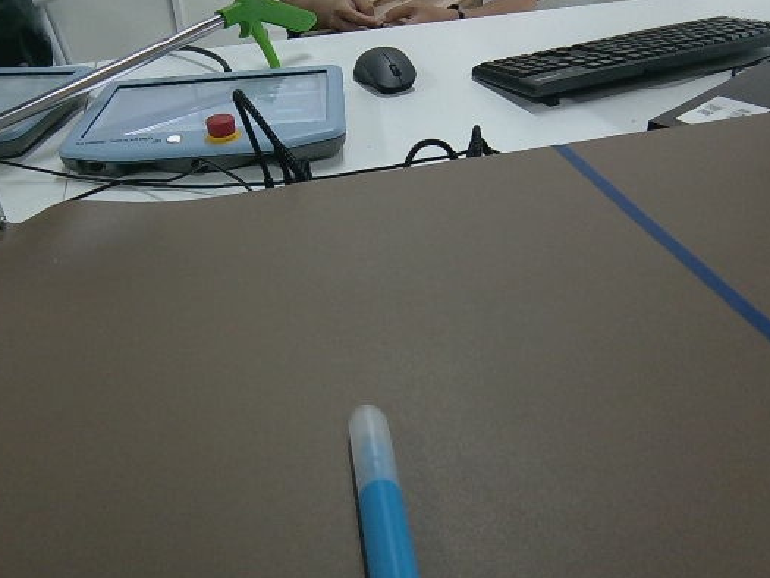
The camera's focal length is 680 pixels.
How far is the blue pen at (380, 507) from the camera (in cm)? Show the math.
True size ≈ 1.6 cm
Endpoints: (359, 511), (404, 504)
Size in pixels = sqrt((404 - 359)^2 + (511 - 504)^2) = 46 px
Distance from the camera = focal length * true size / size in pixels = 680 * 1.6 / 46 = 23.7 cm
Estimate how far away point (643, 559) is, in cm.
22.3
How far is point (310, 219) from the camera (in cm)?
41.6
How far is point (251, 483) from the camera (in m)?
0.25
